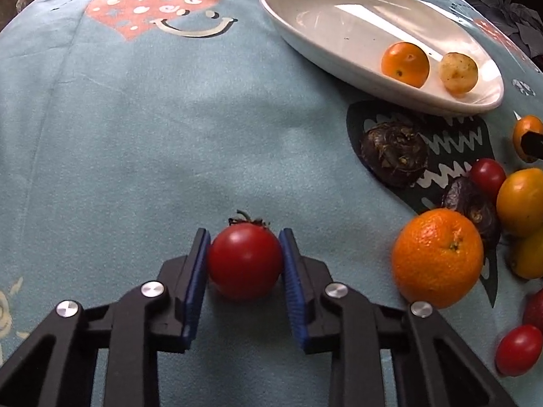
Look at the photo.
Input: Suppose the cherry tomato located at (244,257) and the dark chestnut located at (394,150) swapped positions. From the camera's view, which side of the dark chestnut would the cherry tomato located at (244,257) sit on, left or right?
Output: right
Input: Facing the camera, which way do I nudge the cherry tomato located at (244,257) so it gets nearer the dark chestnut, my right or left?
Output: left
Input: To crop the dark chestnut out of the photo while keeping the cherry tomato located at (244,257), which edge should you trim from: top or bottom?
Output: top
